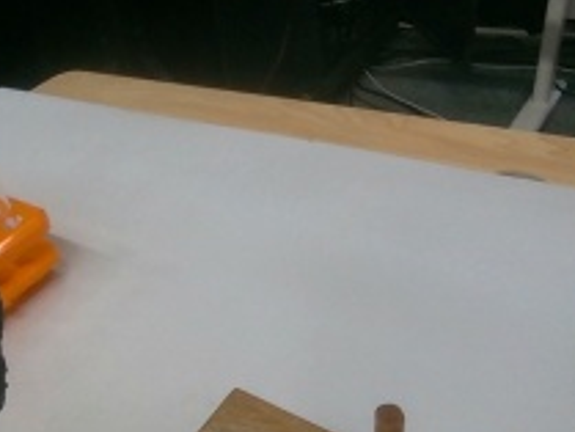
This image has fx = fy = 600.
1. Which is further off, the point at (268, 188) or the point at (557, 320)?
The point at (268, 188).
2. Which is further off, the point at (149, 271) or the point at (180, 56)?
The point at (180, 56).
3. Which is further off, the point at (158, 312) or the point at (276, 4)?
The point at (276, 4).
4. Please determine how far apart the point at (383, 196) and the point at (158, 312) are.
17.1cm.
